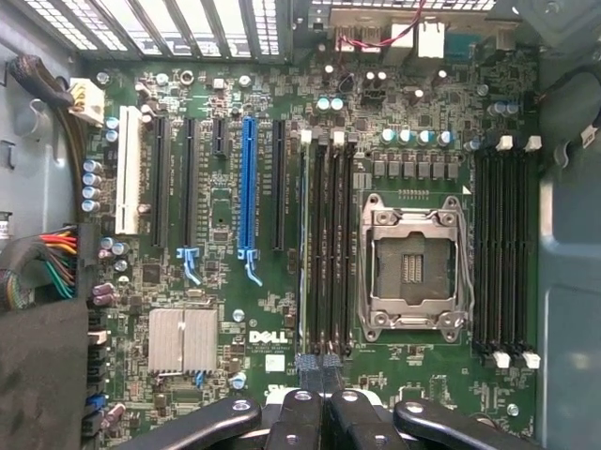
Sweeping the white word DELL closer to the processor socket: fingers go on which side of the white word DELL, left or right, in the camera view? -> left
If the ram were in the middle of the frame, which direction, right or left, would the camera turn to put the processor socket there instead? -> right
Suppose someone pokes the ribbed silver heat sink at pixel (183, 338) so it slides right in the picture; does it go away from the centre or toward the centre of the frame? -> toward the centre
